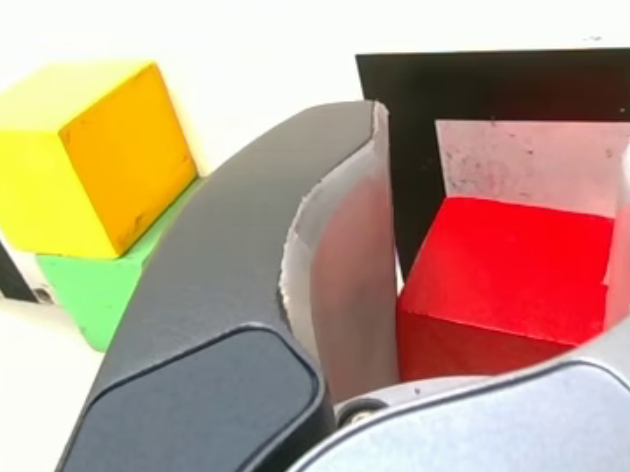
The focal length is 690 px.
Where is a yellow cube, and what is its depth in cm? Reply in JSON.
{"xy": [76, 158], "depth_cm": 16.5}
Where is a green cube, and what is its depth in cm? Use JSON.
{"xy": [91, 285], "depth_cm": 19.2}
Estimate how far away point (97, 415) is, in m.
0.07
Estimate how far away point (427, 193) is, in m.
0.18
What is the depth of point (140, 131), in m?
0.18
